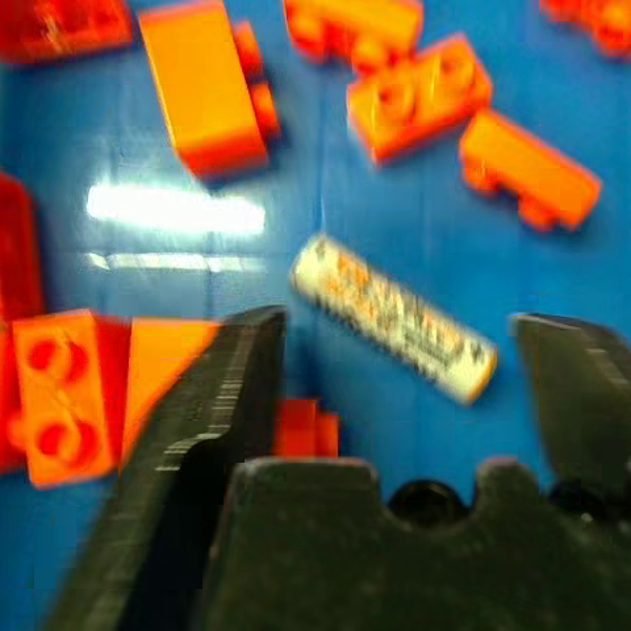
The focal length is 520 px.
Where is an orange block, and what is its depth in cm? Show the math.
Location: (421, 97)
Edge pixels: (356, 129), (482, 67)
Apparent size = √((482 - 356)² + (129 - 67)²) = 140 px
Real size ≈ 3.5 cm
Depth = focal length × real size / apparent size = 520 × 3.5 / 140 = 13.0 cm
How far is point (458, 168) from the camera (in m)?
0.133
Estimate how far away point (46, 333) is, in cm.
10.1
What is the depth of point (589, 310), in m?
0.129
